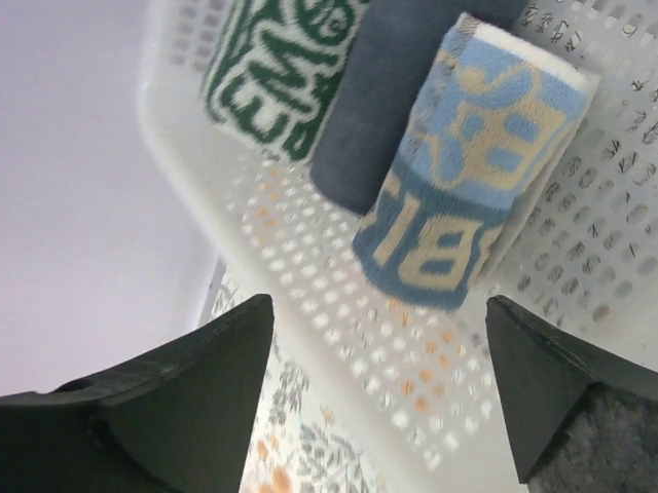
**Question:** Do I correct left or right to get aligned with the dark grey towel seen at (405, 26)?
**Answer:** right

**Question:** Advance the TCP 300 mm along its approach direction: would it remain short of the dark grey towel seen at (405, 26)? Answer yes or no.
**Answer:** no

